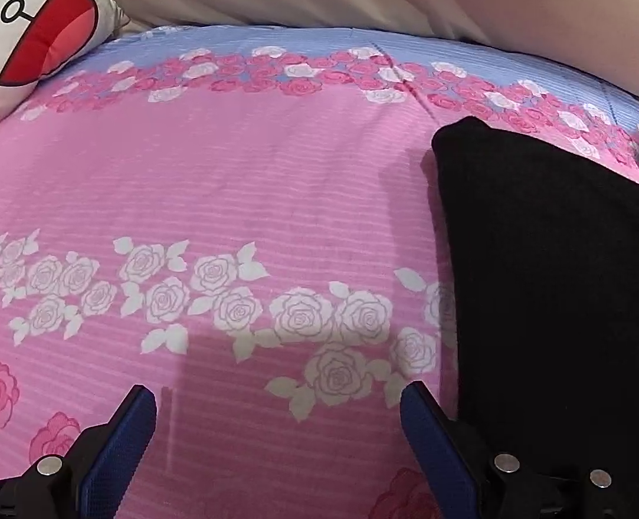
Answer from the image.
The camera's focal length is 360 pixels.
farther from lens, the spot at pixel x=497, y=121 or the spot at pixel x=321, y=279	The spot at pixel x=497, y=121
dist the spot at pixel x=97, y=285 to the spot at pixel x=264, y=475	12.0 centimeters
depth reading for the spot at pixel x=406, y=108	26.7 centimeters
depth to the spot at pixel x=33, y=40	30.3 centimeters
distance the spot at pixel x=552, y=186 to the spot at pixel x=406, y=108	13.4 centimeters
